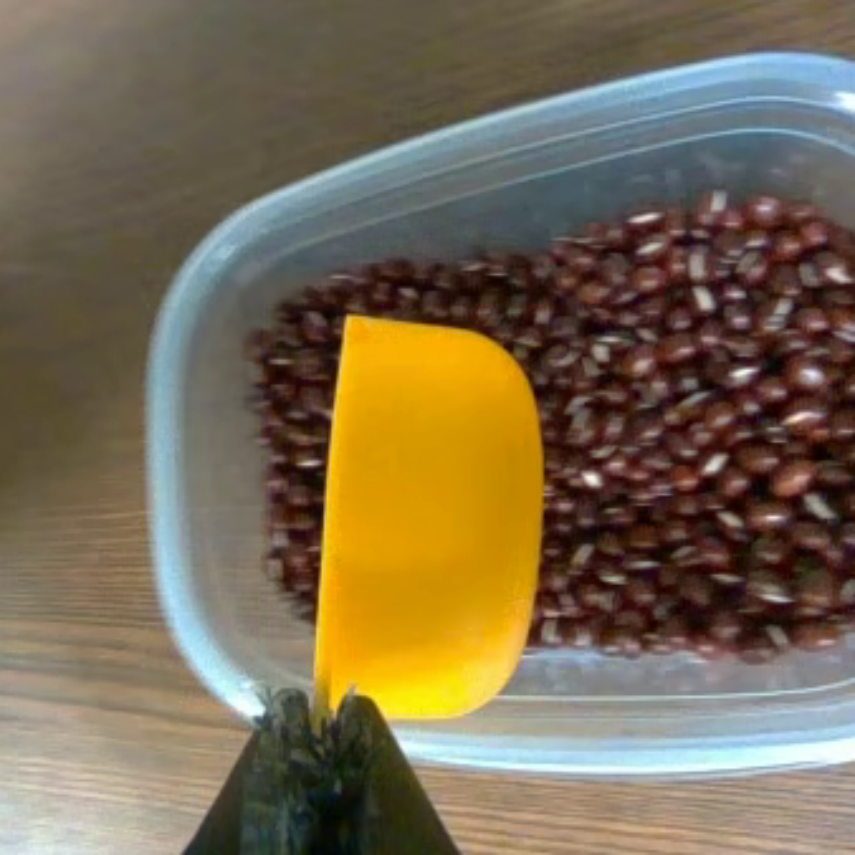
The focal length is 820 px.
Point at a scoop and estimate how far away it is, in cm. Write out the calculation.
Location: (433, 484)
Edges: (415, 716), (449, 331)
Apparent size = sqrt((449 - 415)^2 + (716 - 331)^2) = 386 px
True size: about 5.5 cm
Depth = focal length * true size / apparent size = 820 * 5.5 / 386 = 11.7 cm
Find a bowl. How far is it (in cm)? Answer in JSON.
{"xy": [793, 127], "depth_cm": 13.8}
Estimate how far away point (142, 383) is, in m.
0.289
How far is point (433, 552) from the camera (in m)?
0.108
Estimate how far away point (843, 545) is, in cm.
14.9
